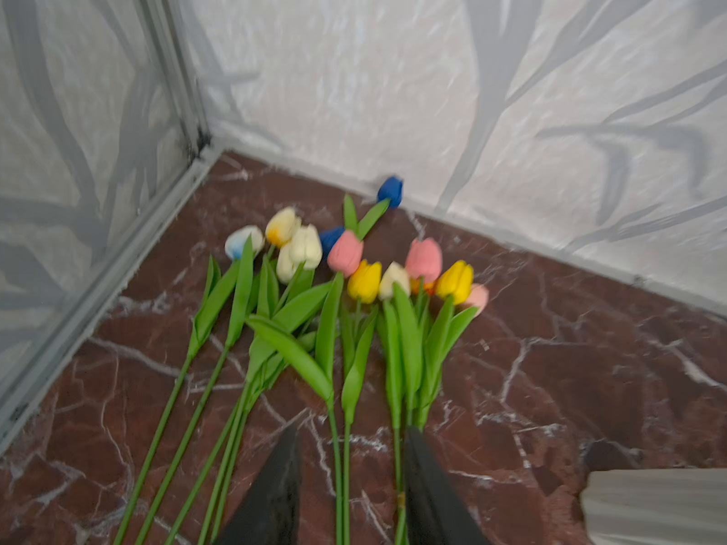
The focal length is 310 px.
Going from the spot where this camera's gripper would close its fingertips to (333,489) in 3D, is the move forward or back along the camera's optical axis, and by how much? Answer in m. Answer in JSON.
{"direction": "forward", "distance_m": 0.170}

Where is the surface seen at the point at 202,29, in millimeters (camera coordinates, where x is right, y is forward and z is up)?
(-191, 355, 270)

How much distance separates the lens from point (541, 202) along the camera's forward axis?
438mm

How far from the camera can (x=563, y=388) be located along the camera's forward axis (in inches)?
14.00

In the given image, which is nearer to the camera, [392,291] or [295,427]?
[295,427]

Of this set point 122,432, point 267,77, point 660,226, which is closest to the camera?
point 122,432

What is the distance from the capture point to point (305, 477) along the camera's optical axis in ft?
0.869

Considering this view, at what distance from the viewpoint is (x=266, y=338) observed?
10.45 inches

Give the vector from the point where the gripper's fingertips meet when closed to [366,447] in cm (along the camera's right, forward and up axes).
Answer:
(0.7, 19.1, -10.1)

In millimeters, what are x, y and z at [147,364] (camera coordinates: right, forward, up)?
(-204, 280, -81)

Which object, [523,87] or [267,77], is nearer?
[523,87]

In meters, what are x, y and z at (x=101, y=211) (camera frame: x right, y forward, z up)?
(-0.315, 0.354, 0.069)

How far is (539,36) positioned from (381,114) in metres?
0.174

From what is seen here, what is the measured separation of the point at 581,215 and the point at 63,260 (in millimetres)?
650

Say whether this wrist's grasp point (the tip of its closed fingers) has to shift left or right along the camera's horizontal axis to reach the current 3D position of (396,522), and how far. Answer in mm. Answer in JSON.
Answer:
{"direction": "right", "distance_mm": 32}

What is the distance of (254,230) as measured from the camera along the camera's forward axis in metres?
0.342

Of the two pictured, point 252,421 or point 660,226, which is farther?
point 660,226

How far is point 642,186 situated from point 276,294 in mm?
457

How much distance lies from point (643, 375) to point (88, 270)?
2.250 ft

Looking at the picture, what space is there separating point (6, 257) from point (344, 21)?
1.285 feet

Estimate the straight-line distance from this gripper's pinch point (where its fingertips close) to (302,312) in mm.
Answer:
203

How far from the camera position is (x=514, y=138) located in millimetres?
379

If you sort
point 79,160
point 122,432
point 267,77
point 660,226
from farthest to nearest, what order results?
point 660,226 > point 267,77 > point 79,160 > point 122,432

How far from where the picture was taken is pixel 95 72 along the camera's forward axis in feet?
0.988

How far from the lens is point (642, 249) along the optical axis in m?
0.459

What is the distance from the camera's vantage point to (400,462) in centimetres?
27.8

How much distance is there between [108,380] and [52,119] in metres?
0.235
